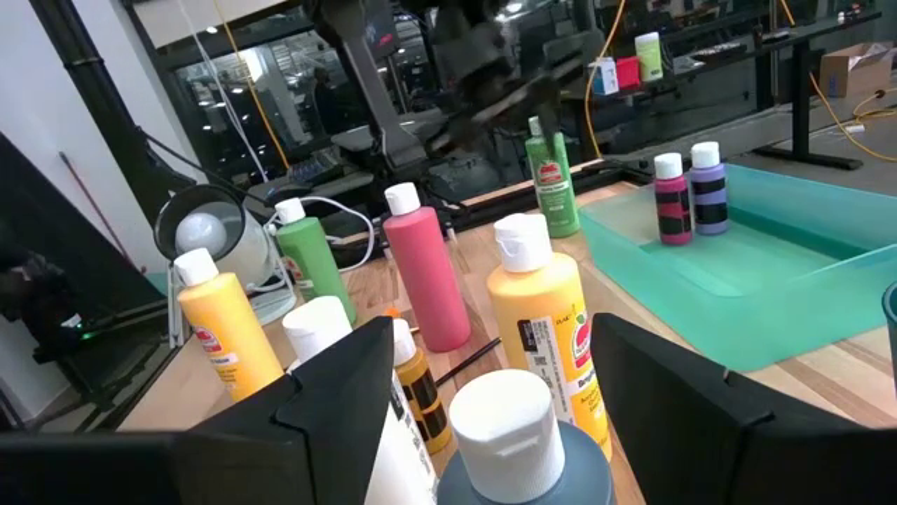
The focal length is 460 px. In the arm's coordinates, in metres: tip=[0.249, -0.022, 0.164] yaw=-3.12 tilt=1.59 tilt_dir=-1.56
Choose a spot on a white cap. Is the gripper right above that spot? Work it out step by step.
White cap: pixel (502, 418)
Spot straight below the gripper: (534, 439)
Error right in the picture ≈ -0.008 m
Error up in the picture ≈ 0.005 m
Picture right, in the arm's axes = (cos(yaw), sin(yaw)) = (cos(-3.12), sin(-3.12)) = (-1.000, -0.022)
Picture up, in the arm's axes = (-sin(yaw), cos(yaw)) = (0.022, -1.000)
Move = error right · picture right + error up · picture up = -0.008 · (-1.000, -0.022) + 0.005 · (0.022, -1.000) = (0.008, -0.005) m
New position = tip + move = (0.249, -0.022) + (0.008, -0.005) = (0.257, -0.027) m
Length of the move = √(0.008² + (-0.005)²) = 0.009 m
Lined up (within 0.02 m)? 0.009 < 0.02, so yes
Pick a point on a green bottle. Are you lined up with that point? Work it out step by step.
Green bottle: pixel (310, 261)
Spot straight below the gripper: (534, 439)
Error right in the picture ≈ -0.206 m
Error up in the picture ≈ 0.379 m
Picture right, in the arm's axes = (cos(yaw), sin(yaw)) = (cos(-3.12), sin(-3.12)) = (-1.000, -0.022)
Picture up, in the arm's axes = (-sin(yaw), cos(yaw)) = (0.022, -1.000)
Move = error right · picture right + error up · picture up = -0.206 · (-1.000, -0.022) + 0.379 · (0.022, -1.000) = (0.214, -0.374) m
New position = tip + move = (0.249, -0.022) + (0.214, -0.374) = (0.463, -0.396) m
Length of the move = √(0.214² + (-0.374)²) = 0.431 m
Lined up (within 0.02 m)? 0.431 ≥ 0.02, so no
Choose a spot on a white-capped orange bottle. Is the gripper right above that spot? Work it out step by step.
White-capped orange bottle: pixel (213, 300)
Spot straight below the gripper: (534, 439)
Error right in the picture ≈ -0.235 m
Error up in the picture ≈ 0.240 m
Picture right, in the arm's axes = (cos(yaw), sin(yaw)) = (cos(-3.12), sin(-3.12)) = (-1.000, -0.022)
Picture up, in the arm's axes = (-sin(yaw), cos(yaw)) = (0.022, -1.000)
Move = error right · picture right + error up · picture up = -0.235 · (-1.000, -0.022) + 0.240 · (0.022, -1.000) = (0.240, -0.235) m
New position = tip + move = (0.249, -0.022) + (0.240, -0.235) = (0.489, -0.257) m
Length of the move = √(0.240² + (-0.235)²) = 0.336 m
Lined up (within 0.02 m)? 0.336 ≥ 0.02, so no
